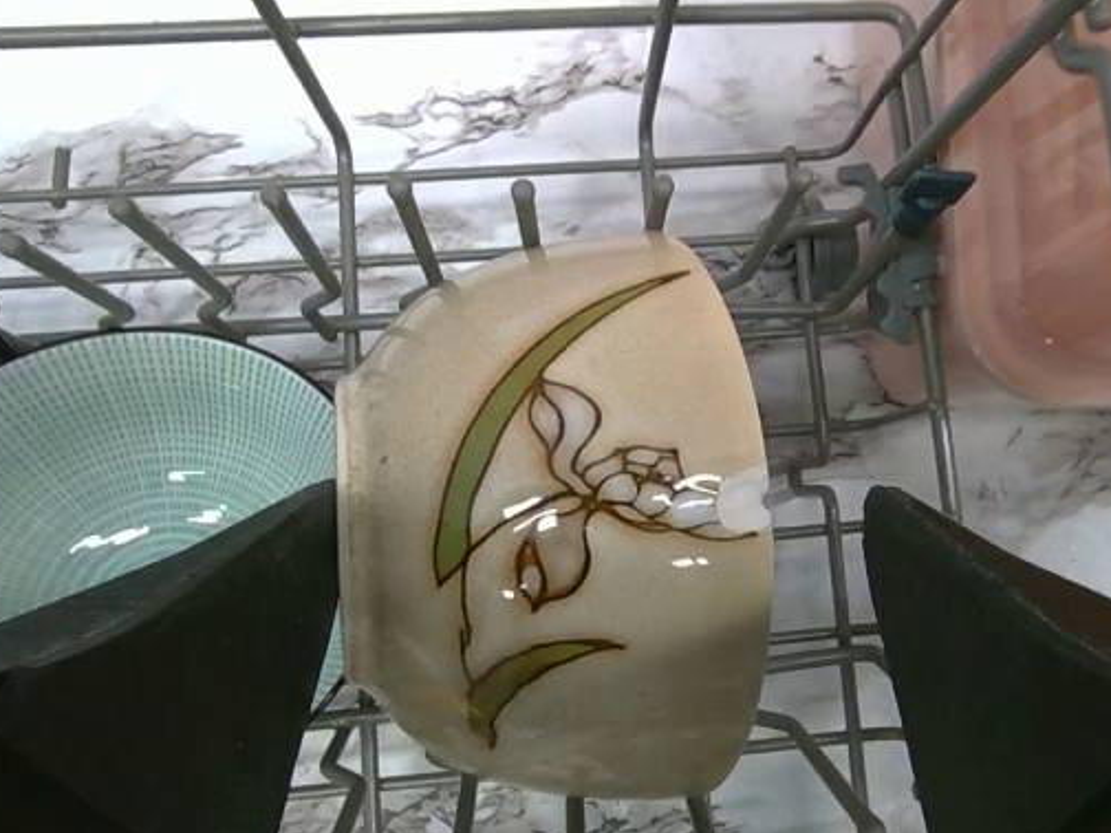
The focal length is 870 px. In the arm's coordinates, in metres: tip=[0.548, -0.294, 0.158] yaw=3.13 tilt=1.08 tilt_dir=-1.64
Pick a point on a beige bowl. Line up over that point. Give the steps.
Beige bowl: at (556, 523)
Going straight down, the gripper lands at: (605, 506)
Gap right in the image ≈ -0.009 m
Gap up in the image ≈ -0.004 m
Image right, in the arm's axes = (cos(yaw), sin(yaw)) = (cos(3.13), sin(3.13)) = (-1.000, 0.012)
Image up, in the arm's axes = (-sin(yaw), cos(yaw)) = (-0.012, -1.000)
Move = gap right × image right + gap up × image up = -0.009 × (-1.000, 0.012) + (-0.004) × (-0.012, -1.000) = (0.009, 0.004) m
Goal = tip + move = (0.548, -0.294) + (0.009, 0.004) = (0.557, -0.290) m
Distance to move = √(0.009² + 0.004²) = 0.010 m
Lined up already (within 0.02 m)? 0.010 < 0.02, so yes
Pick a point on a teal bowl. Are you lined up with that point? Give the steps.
Teal bowl: at (95, 452)
Going straight down, the gripper lands at: (605, 506)
Gap right in the image ≈ -0.124 m
Gap up in the image ≈ 0.020 m
Image right, in the arm's axes = (cos(yaw), sin(yaw)) = (cos(3.13), sin(3.13)) = (-1.000, 0.012)
Image up, in the arm's axes = (-sin(yaw), cos(yaw)) = (-0.012, -1.000)
Move = gap right × image right + gap up × image up = -0.124 × (-1.000, 0.012) + 0.020 × (-0.012, -1.000) = (0.124, -0.021) m
Goal = tip + move = (0.548, -0.294) + (0.124, -0.021) = (0.672, -0.315) m
Distance to move = √(0.124² + (-0.021)²) = 0.126 m
Lined up (within 0.02 m)? 0.126 ≥ 0.02, so no
